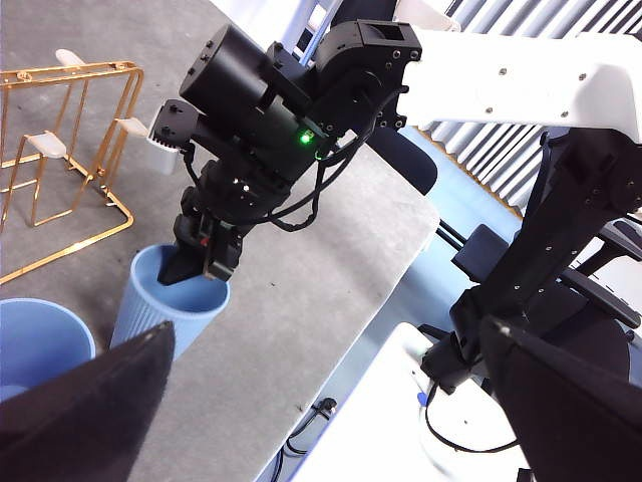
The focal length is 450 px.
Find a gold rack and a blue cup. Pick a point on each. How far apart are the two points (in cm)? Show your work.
Gold rack: pixel (81, 74), depth ≈ 39.1 cm
Blue cup: pixel (188, 295), depth ≈ 40.6 cm
Offset in the image plane ≈ 20.9 cm
Depth offset = 40.6 - 39.1 = 1.5 cm
Total distance = sqrt(offset in the image plane^2 + depth offset^2) = sqrt(20.9^2 + 1.5^2) = 21.0 cm
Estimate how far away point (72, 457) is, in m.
0.087
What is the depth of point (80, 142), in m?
0.565
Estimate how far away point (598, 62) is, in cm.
33.7
